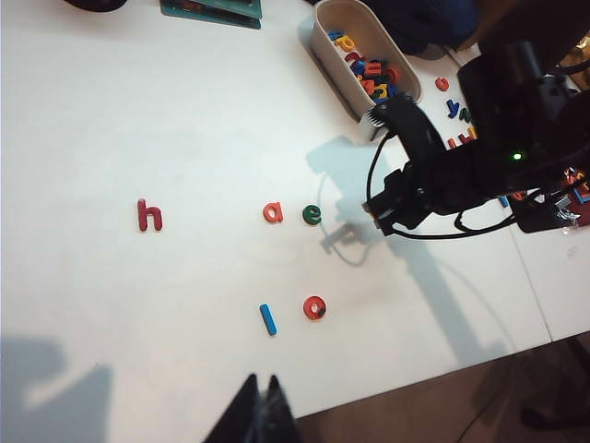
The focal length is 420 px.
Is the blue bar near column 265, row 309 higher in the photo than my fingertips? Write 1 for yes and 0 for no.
1
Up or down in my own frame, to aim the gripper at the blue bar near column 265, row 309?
down
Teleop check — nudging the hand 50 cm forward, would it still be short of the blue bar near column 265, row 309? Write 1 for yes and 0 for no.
0
